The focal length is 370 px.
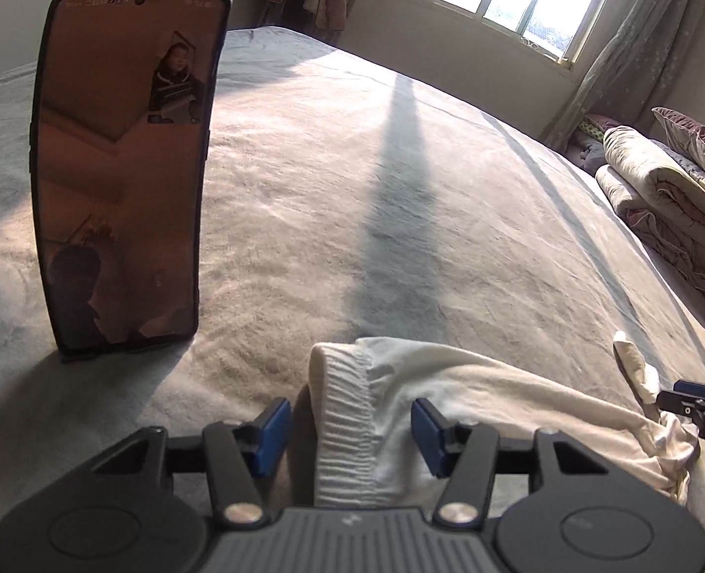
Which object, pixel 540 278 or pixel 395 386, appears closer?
pixel 395 386

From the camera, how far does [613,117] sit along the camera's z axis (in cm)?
173.3

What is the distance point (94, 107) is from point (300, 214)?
0.589 ft

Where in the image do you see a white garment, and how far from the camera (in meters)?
(493, 395), 0.199 meters

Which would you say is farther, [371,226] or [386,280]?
[371,226]

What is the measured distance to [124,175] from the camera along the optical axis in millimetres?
120

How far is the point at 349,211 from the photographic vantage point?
29.9 cm

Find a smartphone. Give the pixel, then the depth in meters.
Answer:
(124,169), 0.119 meters

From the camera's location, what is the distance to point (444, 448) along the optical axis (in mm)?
96

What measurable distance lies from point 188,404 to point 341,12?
8.164 feet

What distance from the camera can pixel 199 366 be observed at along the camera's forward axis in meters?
0.16

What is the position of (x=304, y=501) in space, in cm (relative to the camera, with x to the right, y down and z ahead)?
(-1.9, 8.2, 12.3)

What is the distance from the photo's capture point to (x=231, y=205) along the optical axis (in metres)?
0.26

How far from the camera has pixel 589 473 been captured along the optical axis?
64 millimetres

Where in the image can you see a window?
[493, 2]

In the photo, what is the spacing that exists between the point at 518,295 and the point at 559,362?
75mm

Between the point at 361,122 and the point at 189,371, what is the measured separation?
18.58 inches

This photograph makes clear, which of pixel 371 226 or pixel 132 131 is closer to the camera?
pixel 132 131

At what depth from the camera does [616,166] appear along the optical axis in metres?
1.01

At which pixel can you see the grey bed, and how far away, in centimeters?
[355, 194], 32.6 centimeters

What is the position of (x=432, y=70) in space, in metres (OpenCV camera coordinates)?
(0.519, -1.422, 2.072)
